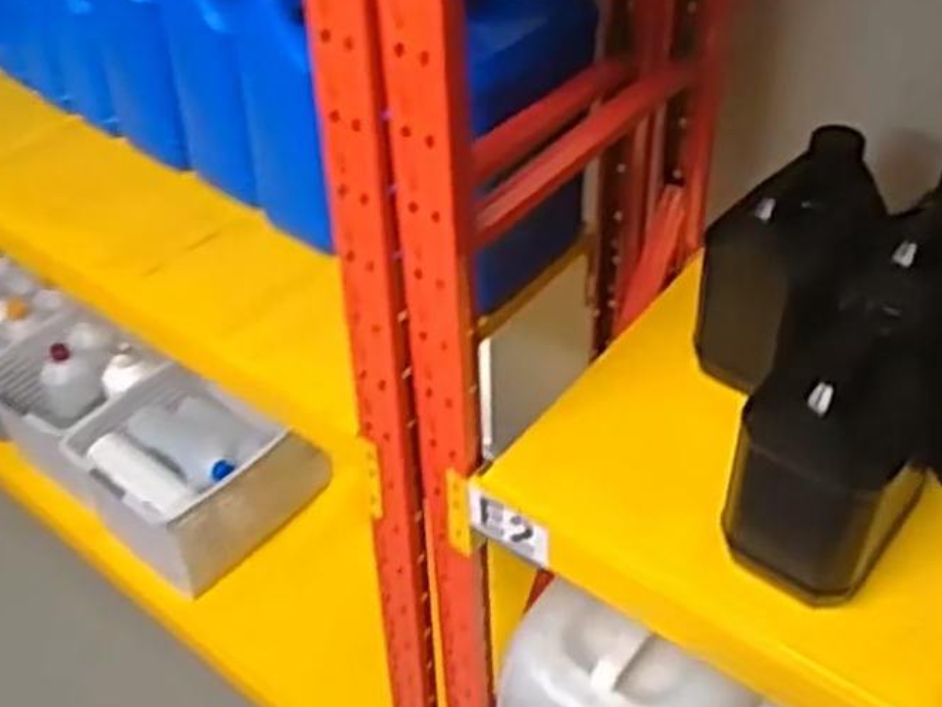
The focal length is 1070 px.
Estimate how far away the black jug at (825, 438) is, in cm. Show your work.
Opposite edges: (839, 310), (839, 604)
Real size ~ 21.0 cm
Apparent size = 604 - 310 = 294 px
Distance = focal length * real size / apparent size = 1070 * 21.0 / 294 = 76.4 cm
